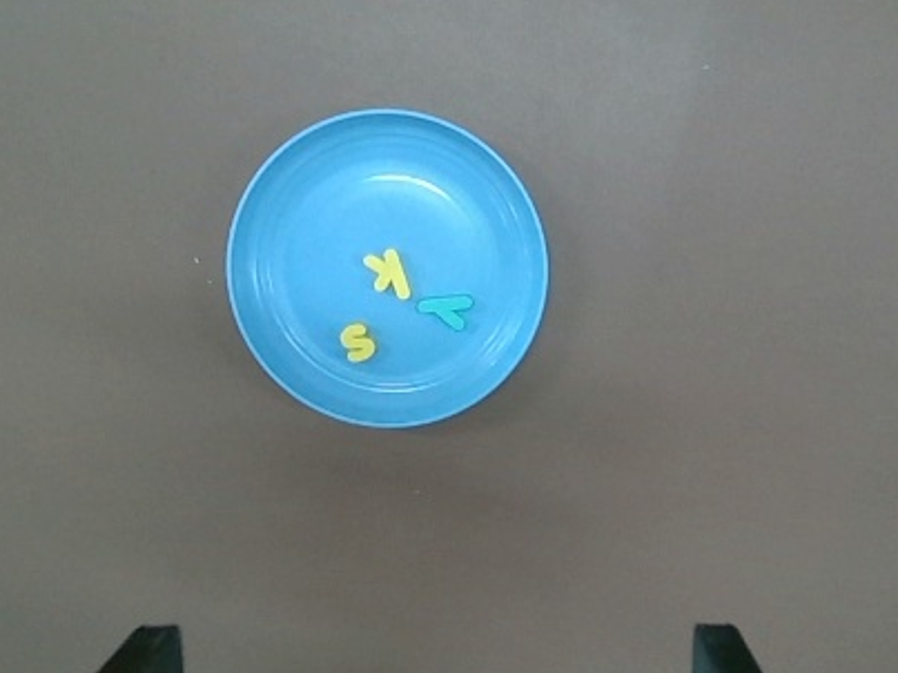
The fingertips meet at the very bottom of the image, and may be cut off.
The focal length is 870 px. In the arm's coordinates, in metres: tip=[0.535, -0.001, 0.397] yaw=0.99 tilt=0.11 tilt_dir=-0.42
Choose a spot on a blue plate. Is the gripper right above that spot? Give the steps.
Blue plate: pixel (371, 183)
Spot straight below the gripper: (467, 291)
Offset right in the picture ≈ -0.059 m
Offset up in the picture ≈ 0.070 m
Picture right, in the arm's axes = (cos(yaw), sin(yaw)) = (cos(0.99), sin(0.99)) = (0.549, 0.836)
Picture up, in the arm's axes = (-sin(yaw), cos(yaw)) = (-0.836, 0.549)
Move = offset right × picture right + offset up × picture up = -0.059 × (0.549, 0.836) + 0.070 × (-0.836, 0.549) = (-0.091, -0.011) m
Target = tip + move = (0.535, -0.001) + (-0.091, -0.011) = (0.444, -0.012) m
Distance to move = √((-0.091)² + (-0.011)²) = 0.092 m
Lined up (within 0.02 m)? 0.092 ≥ 0.02, so no
